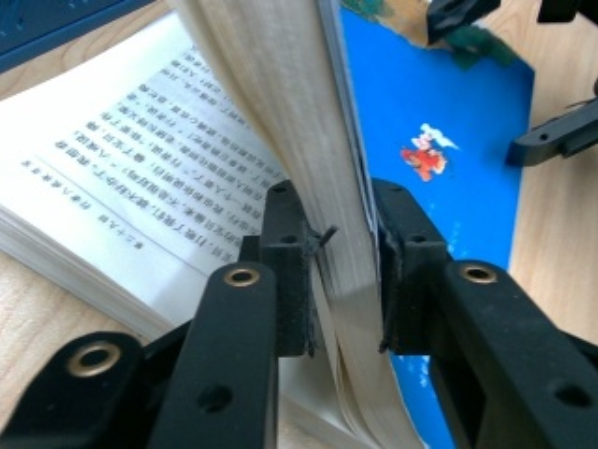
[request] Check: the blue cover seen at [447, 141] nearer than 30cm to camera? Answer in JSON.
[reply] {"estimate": true}
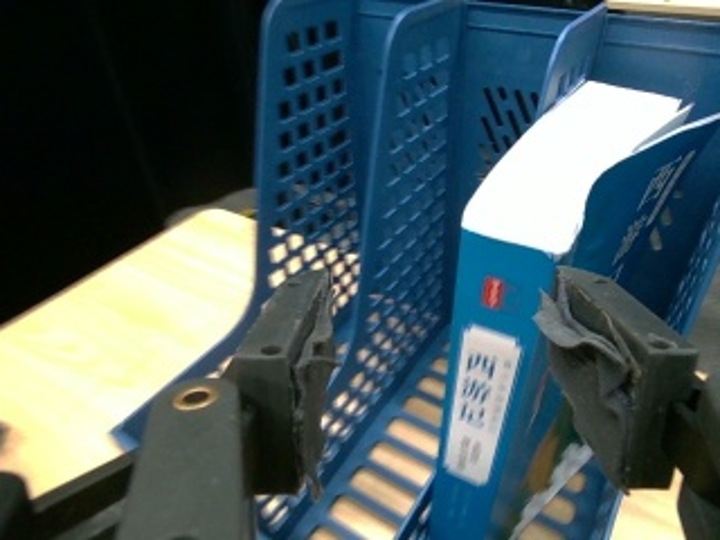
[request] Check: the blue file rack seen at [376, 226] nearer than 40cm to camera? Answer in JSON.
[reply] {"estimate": true}
